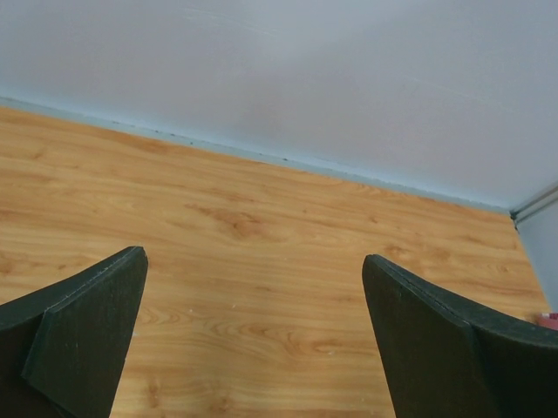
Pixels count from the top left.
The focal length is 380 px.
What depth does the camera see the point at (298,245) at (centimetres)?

65.6 centimetres

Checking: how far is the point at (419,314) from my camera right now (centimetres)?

10.0 centimetres

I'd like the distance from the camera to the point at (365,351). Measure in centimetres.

59.4 centimetres

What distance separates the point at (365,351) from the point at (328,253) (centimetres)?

17.0 centimetres

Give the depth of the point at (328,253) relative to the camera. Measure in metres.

0.669 metres

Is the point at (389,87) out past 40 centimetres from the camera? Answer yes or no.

yes

